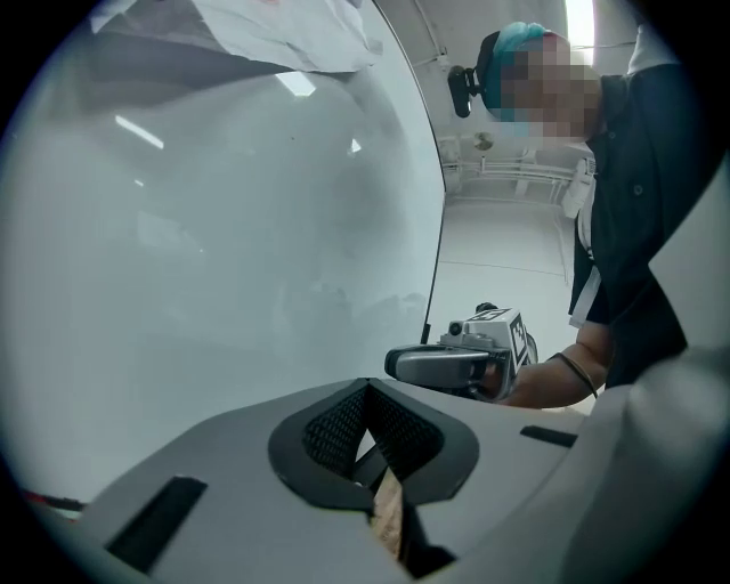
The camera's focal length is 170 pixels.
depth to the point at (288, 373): 11.5 centimeters
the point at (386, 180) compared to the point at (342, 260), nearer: The point at (342, 260)
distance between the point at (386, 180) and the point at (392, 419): 23.6 centimeters
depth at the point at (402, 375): 14.1 centimeters
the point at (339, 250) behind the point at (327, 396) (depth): 6.4 centimeters
